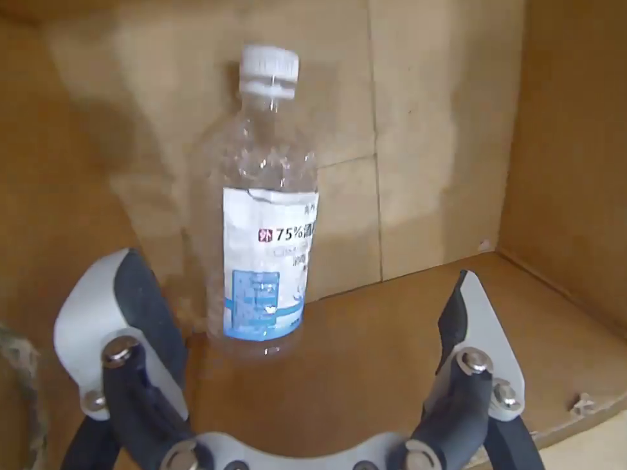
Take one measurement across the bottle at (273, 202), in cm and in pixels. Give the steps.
Actual size ≈ 5.7 cm
Edges: (208, 199), (317, 205)
Size in pixels = sqrt((317 - 208)^2 + (205 - 199)^2) = 109 px
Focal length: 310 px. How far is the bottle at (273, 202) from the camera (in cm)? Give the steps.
Depth = focal length * actual size / size in pixels = 310 * 5.7 / 109 = 16.2 cm
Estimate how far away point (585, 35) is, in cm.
15.9
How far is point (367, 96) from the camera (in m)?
0.200
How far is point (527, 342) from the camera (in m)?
0.185
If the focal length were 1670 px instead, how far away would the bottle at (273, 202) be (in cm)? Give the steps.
Depth = focal length * actual size / size in pixels = 1670 * 5.7 / 109 = 87.3 cm
